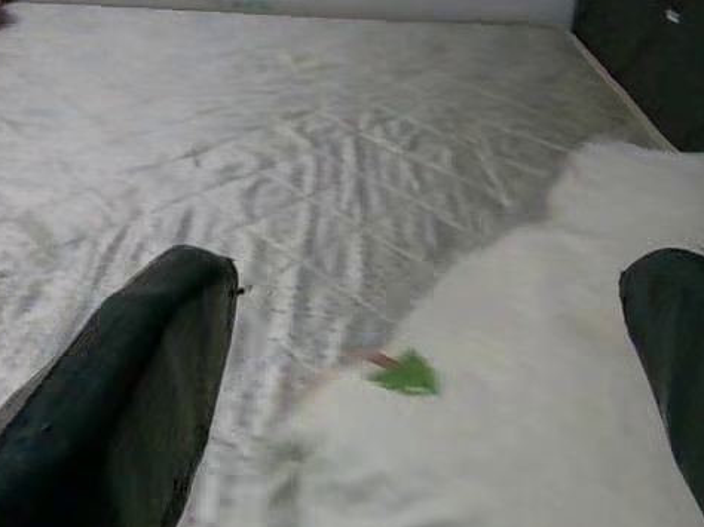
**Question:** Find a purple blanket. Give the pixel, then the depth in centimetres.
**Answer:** purple blanket not visible

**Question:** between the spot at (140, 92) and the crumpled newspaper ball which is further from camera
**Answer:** crumpled newspaper ball not found

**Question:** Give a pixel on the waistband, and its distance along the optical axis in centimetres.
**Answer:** no waistband in view

